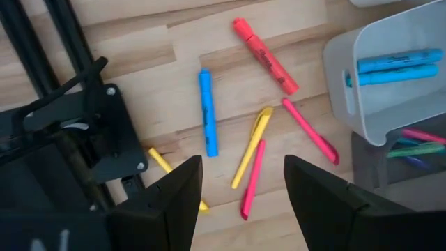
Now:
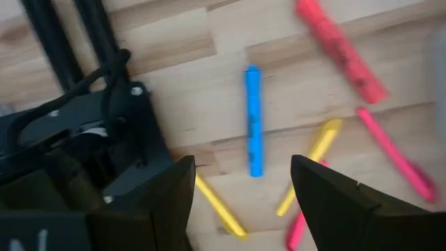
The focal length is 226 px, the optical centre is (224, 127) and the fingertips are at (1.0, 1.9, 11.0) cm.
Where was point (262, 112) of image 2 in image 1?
[214, 105]
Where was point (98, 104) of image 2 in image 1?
[81, 102]
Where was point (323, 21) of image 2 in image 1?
[252, 37]
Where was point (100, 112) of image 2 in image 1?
[82, 109]
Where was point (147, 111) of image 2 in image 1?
[121, 107]
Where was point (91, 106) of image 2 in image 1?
[70, 105]
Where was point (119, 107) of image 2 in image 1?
[95, 105]
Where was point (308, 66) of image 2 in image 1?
[245, 69]
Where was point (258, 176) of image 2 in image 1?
[214, 156]
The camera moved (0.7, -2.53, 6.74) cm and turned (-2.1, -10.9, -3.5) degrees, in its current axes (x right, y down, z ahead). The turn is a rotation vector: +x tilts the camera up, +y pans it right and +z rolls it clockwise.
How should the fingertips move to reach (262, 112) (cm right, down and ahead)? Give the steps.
Same point in image 1: (214, 105)
Lens distortion: small
Corrected for the turn = (214, 105) rotated by (2.1, 10.9, 3.5) degrees = (259, 97)
Disparity in y = 97 − 112 = -15 px
Pixels from centre = 97 − 127 = -30 px
Depth = (focal length × move down − pixels from centre × move ahead) / disparity = (226 × (-2.53) − (-30) × 6.74) / (-15) = (-571.78 − (-202.2)) / (-15) = -369.58 / (-15) = 24.6 cm
Right of the camera = (x − centre x) × depth / focal length = (262 − 224) × 24.6 / 226 = 4.1 cm
Down from the camera = (y − centre y) × depth / focal length = (112 − 127) × 24.6 / 226 = -1.6 cm
From the fingertips = (right, down, depth) − fingertips = (4.1, -1.6, 24.6) − (1.0, 1.9, 11.0) = (3.1, -3.5, 13.6) cm
Between the fingers? no
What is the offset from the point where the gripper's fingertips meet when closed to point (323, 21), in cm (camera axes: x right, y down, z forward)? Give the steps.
Same point in image 1: (252, 37)
Lens distortion: small
Corrected for the turn = (252, 37) rotated by (2.1, 10.9, 3.5) degrees = (304, 26)
Disparity in x = 304 − 323 = -19 px
Pixels from centre = 304 − 224 = 80 px
Depth = (focal length × move right − pixels from centre × move ahead) / disparity = (226 × 0.7 − 80 × 6.74) / (-19) = (158.2 − 539.2) / (-19) = -381 / (-19) = 20.1 cm
Right of the camera ≈ 8.9 cm
Down from the camera ≈ -9.6 cm
From the fingertips = (right, down, depth) − fingertips = (8.9, -9.6, 20.1) − (1.0, 1.9, 11.0) = (7.9, -11.5, 9.1) cm
Between the fingers? no
